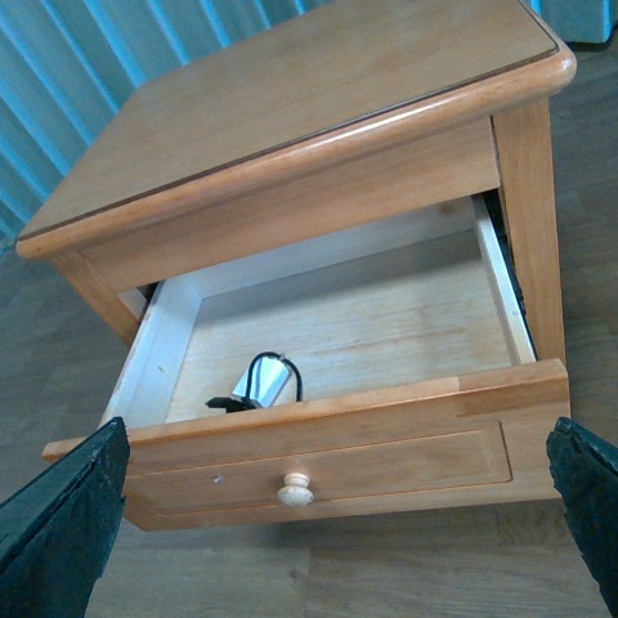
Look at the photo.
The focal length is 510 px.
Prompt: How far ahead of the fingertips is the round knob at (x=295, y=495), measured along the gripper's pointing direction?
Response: 0.171 m

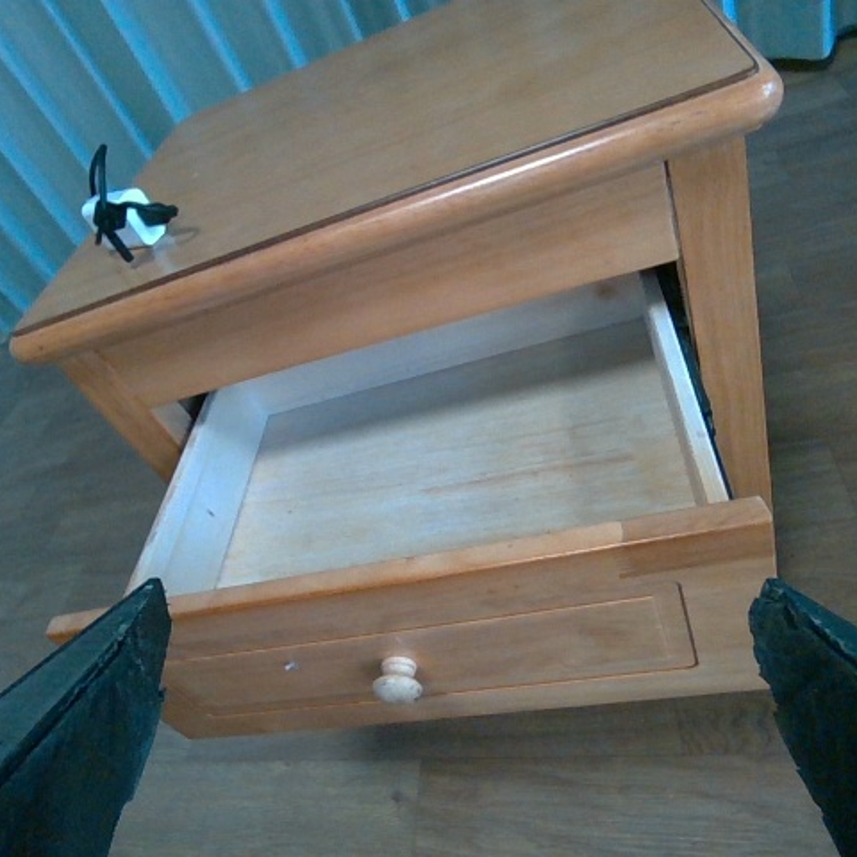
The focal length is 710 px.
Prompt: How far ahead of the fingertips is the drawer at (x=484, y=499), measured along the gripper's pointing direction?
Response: 0.315 m

